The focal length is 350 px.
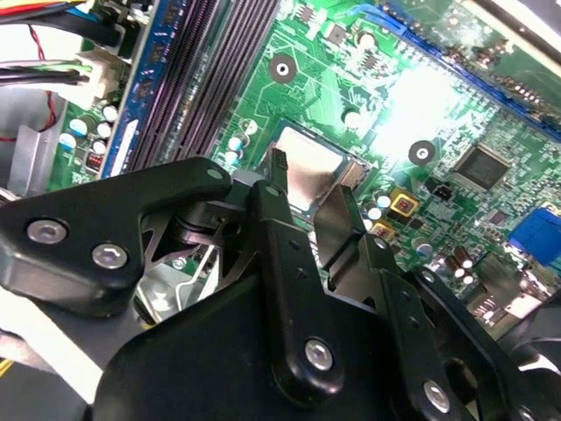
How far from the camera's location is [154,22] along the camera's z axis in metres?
0.12

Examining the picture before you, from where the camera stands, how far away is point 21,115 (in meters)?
0.17

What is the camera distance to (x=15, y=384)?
8.43 inches

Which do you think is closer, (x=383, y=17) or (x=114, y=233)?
(x=114, y=233)

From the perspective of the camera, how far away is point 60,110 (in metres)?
0.17

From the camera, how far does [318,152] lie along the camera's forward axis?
16.0 centimetres

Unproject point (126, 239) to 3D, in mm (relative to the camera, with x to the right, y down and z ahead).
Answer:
(-32, 7, 72)

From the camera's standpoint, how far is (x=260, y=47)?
0.479 feet

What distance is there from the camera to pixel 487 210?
0.17 meters

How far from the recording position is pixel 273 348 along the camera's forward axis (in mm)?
66

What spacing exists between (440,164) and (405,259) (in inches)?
2.20

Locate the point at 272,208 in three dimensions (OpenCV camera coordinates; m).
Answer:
(-0.002, 0.000, 0.104)

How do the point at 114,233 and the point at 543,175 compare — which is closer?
the point at 114,233

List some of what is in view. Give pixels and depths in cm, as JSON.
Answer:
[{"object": "cpu", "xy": [311, 171], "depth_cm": 16.4}]

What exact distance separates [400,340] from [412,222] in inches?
4.41

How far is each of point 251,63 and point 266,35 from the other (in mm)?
13

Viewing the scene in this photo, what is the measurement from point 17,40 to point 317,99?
14.1 centimetres
